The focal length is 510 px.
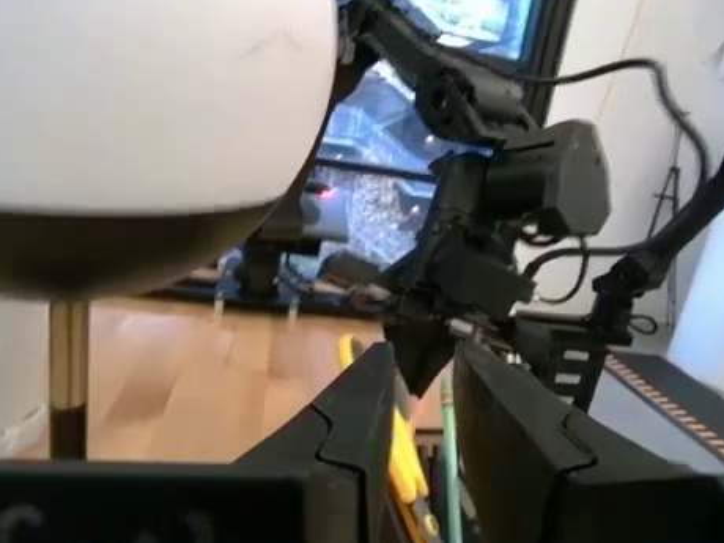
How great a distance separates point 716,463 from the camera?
2243 mm

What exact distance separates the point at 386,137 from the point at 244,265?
2411mm

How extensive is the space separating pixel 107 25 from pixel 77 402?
14.6 centimetres

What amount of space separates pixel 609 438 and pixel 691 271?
387.4 cm

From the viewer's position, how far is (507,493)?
0.224 feet

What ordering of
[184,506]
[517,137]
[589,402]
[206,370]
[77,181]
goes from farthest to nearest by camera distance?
[589,402] > [206,370] > [517,137] > [77,181] > [184,506]

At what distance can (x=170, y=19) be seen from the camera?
12.8 centimetres

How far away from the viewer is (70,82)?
122 millimetres

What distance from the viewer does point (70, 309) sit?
189mm

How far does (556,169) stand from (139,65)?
0.280 m

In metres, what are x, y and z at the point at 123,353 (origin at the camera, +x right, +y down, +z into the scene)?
(-0.275, 0.095, 0.590)

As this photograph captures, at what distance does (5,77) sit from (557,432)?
0.135 metres

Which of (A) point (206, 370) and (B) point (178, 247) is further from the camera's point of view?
(A) point (206, 370)

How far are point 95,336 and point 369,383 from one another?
2.061 feet

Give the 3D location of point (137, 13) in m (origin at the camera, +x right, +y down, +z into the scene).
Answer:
(-0.055, -0.063, 0.124)

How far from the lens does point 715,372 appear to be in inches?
121.29

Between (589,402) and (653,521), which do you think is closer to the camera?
(653,521)

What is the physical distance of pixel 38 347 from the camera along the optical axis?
0.399m

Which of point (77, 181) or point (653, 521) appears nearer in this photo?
point (653, 521)

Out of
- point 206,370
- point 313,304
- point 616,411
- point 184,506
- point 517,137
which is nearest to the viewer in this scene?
point 184,506

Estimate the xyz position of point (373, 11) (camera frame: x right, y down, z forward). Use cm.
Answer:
(1.1, -24.8, 48.4)

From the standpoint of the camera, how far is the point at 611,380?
3004mm

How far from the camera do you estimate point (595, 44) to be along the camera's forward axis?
2.790 metres
